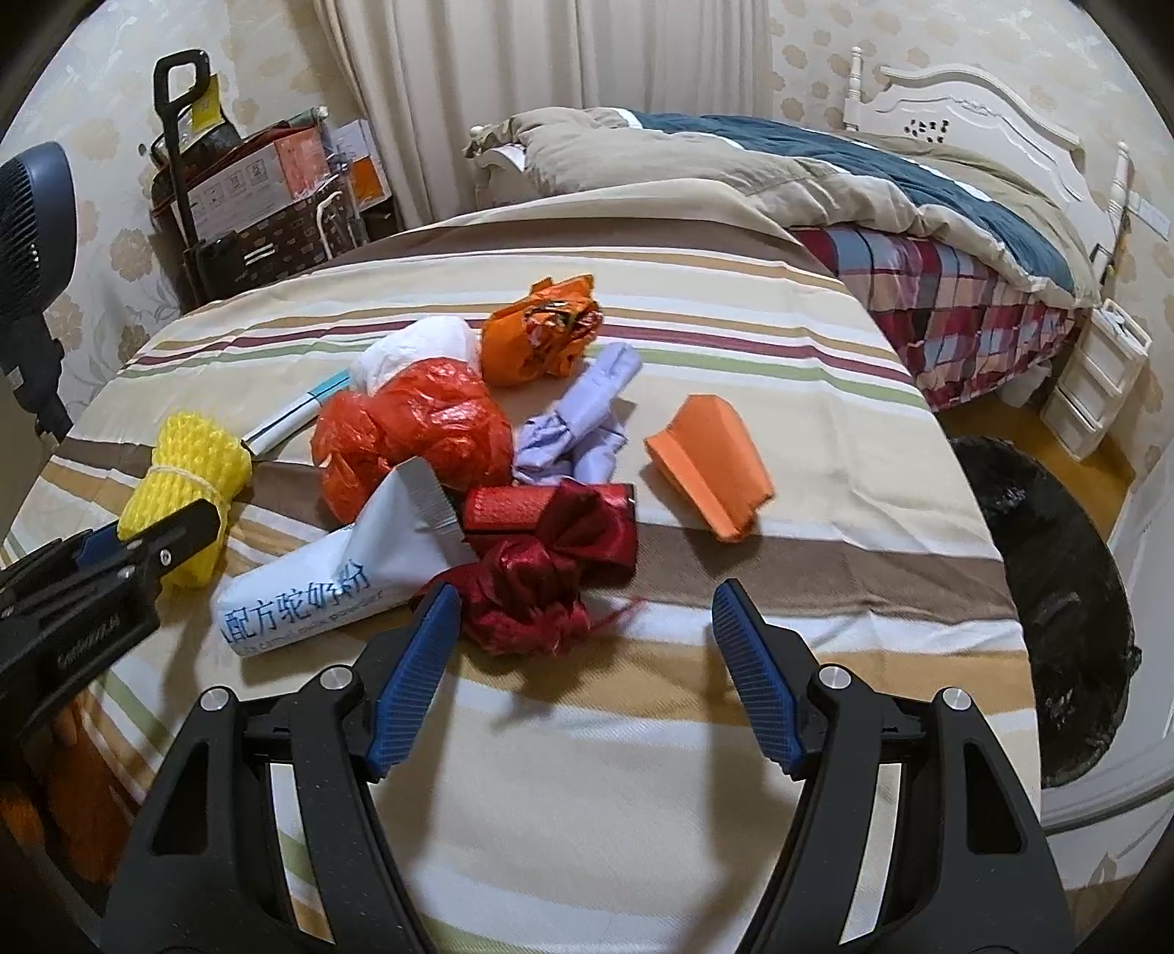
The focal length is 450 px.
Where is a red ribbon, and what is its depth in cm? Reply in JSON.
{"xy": [519, 597], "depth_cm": 11.2}
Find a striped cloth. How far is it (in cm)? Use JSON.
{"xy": [593, 800], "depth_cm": 9.4}
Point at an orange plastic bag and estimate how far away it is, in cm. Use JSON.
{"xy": [434, 412], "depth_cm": 13.9}
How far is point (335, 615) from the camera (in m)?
0.117
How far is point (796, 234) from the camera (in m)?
0.410
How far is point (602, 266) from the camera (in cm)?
29.4
